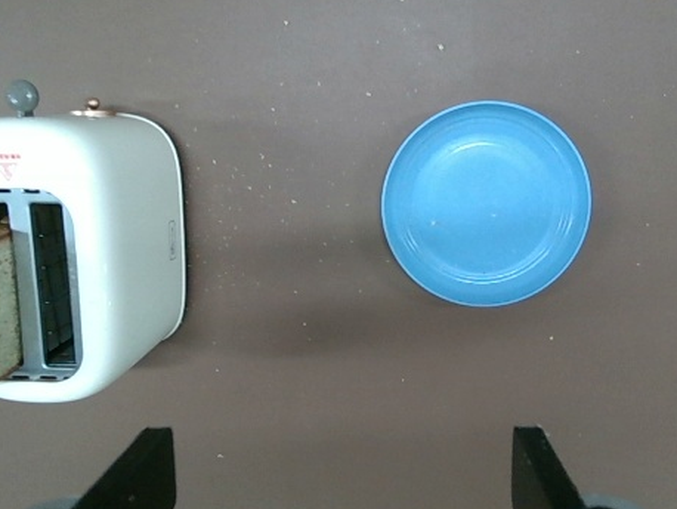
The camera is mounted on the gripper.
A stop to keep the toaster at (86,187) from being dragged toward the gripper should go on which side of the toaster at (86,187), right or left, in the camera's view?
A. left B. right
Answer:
B. right
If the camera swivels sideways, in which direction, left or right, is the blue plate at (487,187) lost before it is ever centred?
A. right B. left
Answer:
B. left
